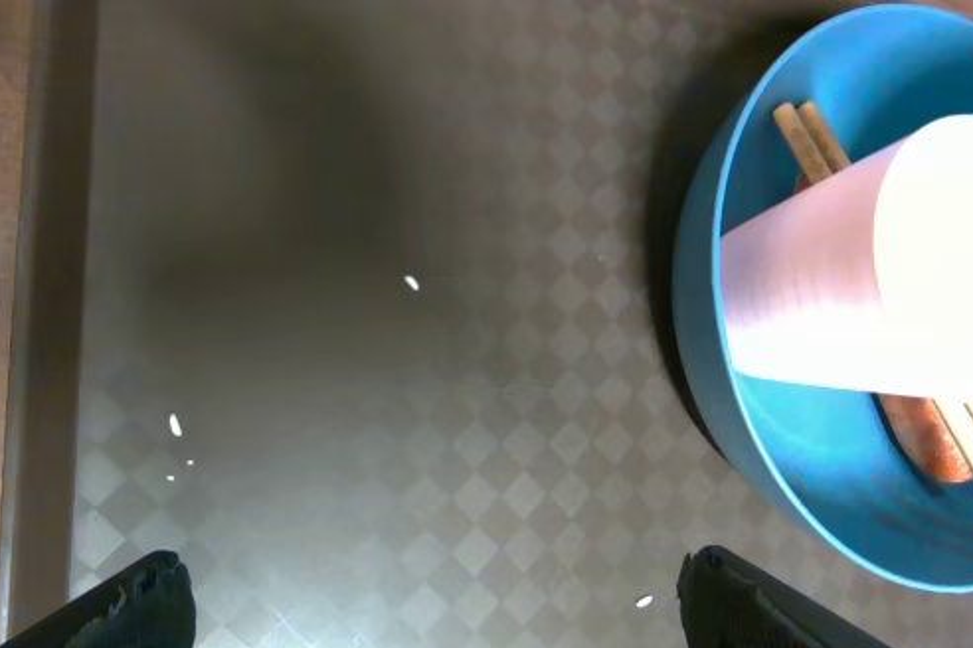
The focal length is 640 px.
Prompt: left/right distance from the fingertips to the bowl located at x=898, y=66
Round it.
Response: Right: 18 cm.

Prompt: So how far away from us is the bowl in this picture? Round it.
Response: About 24 cm.

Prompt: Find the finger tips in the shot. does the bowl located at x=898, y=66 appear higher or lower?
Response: Higher.

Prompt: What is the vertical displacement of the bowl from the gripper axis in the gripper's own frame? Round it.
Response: Up: 7 cm.

